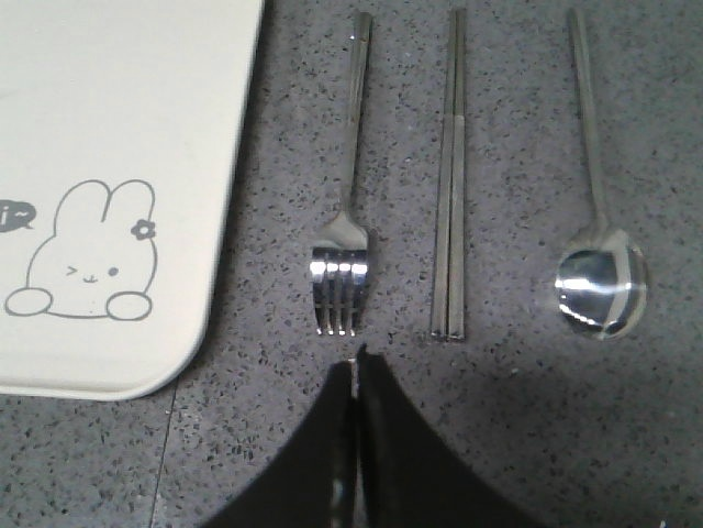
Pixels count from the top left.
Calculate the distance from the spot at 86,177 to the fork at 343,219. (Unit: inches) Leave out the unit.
5.3

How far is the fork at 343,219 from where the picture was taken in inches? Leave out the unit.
9.3

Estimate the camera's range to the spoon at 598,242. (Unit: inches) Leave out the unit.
9.4

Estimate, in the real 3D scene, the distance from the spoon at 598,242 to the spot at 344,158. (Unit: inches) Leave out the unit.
4.8

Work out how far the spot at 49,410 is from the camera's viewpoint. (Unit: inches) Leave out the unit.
8.8

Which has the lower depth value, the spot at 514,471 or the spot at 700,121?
spot at 514,471

